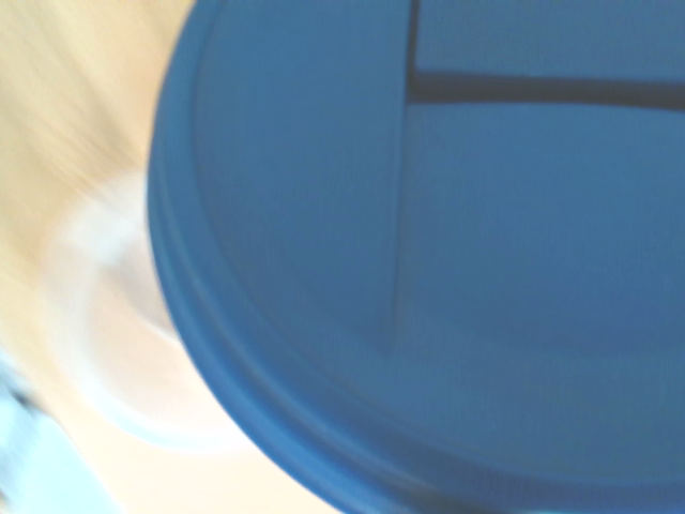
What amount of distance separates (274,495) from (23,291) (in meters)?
0.27

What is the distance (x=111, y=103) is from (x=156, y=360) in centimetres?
19.4

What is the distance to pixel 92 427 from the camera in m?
0.50

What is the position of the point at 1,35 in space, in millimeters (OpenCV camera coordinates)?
(-222, -139, 424)

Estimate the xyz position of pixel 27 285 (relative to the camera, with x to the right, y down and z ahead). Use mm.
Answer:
(-225, 25, 465)

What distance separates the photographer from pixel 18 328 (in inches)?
18.55

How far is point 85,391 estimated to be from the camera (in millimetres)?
493

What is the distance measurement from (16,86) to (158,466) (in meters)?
0.30

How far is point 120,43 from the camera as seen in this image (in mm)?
443

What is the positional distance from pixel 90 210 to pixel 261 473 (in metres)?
0.26

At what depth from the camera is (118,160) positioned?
461mm

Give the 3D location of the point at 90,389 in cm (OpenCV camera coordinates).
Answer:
(-19.2, 10.5, 49.5)

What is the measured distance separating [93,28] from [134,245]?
0.15m

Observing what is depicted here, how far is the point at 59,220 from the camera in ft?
1.51

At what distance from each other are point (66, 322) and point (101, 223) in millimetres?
79

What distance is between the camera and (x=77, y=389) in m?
0.49

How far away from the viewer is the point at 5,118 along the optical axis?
0.44 m

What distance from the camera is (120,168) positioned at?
1.518 feet
